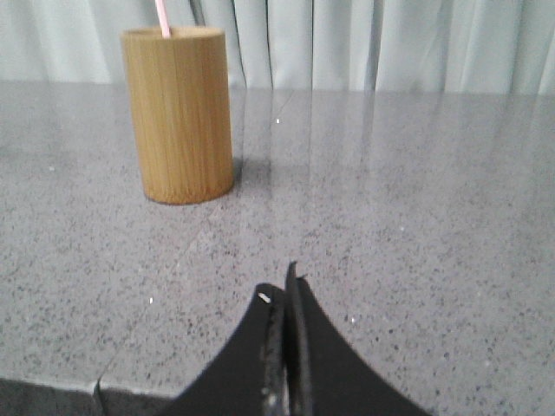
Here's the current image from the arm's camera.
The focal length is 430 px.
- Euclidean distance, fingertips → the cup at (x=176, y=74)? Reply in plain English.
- roughly 9.5 inches
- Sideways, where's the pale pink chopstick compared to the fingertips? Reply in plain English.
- About 3.8 inches to the left.
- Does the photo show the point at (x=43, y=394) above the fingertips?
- No.
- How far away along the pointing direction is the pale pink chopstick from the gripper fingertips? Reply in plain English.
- 11.3 inches more.
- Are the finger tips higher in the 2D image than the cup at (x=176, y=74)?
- No.
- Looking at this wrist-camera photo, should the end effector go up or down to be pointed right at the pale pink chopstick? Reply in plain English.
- Camera frame says up.
